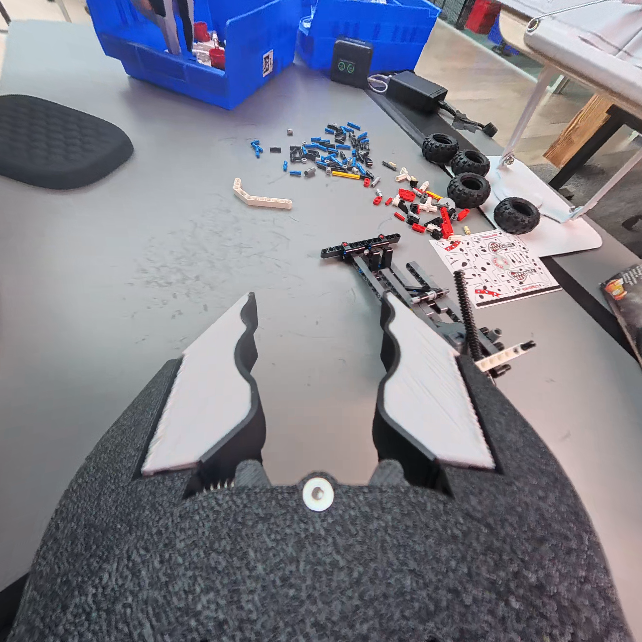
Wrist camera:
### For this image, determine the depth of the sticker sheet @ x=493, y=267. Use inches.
roughly 13.1 in

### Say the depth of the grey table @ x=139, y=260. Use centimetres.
roughly 26.5 cm

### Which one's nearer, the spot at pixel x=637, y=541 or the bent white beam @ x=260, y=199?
the spot at pixel x=637, y=541

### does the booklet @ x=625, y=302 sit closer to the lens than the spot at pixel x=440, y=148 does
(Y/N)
Y

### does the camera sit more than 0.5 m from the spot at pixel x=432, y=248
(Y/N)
N

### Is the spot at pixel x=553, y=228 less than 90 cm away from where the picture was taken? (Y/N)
Y

